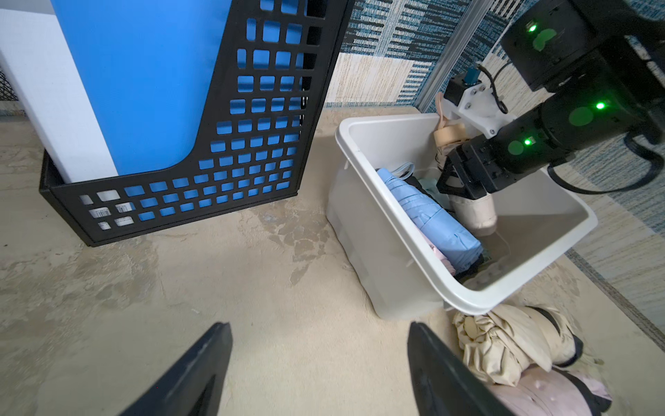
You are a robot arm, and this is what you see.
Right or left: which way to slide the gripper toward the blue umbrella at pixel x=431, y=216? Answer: Right.
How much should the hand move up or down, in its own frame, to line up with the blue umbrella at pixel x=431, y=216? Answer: Down 5.5 cm.
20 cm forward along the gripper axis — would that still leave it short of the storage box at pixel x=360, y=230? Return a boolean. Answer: False
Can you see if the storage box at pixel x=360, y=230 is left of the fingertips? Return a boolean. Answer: False
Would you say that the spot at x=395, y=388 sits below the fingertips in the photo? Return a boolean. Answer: True.
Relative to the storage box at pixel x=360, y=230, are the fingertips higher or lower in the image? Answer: Lower.
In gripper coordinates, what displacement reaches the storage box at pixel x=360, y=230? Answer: Right 4.5 cm / down 6.2 cm / forward 16.6 cm.
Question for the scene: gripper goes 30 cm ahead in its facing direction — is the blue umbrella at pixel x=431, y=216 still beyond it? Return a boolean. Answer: False
